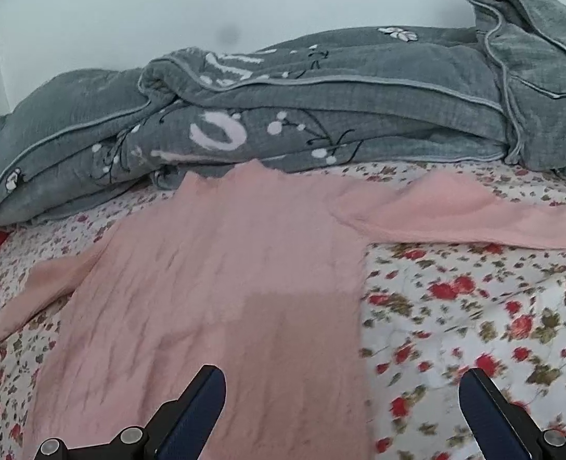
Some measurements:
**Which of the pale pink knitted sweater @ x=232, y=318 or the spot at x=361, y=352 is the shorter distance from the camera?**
The spot at x=361, y=352 is closer to the camera.

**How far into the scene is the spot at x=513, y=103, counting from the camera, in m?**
0.368 metres, roughly.

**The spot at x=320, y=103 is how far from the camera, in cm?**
Roughly 45.4 centimetres.

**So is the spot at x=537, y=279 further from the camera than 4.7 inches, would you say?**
Yep.

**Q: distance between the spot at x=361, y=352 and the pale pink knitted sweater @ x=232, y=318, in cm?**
Best guess: 11.1 centimetres.

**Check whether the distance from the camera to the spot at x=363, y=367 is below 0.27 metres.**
Yep.

